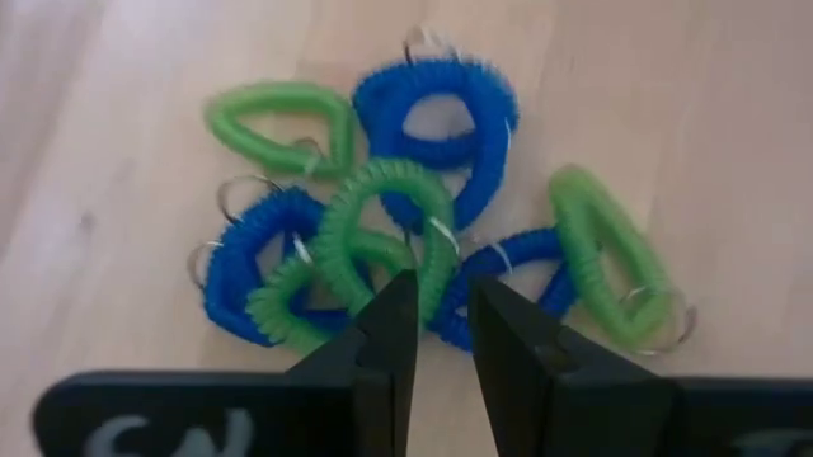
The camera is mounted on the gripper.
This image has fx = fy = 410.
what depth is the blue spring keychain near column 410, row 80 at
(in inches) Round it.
About 5 inches.
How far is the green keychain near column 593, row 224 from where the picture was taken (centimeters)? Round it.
About 14 centimeters.
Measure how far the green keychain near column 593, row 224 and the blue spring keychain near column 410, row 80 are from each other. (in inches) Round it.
About 3 inches.
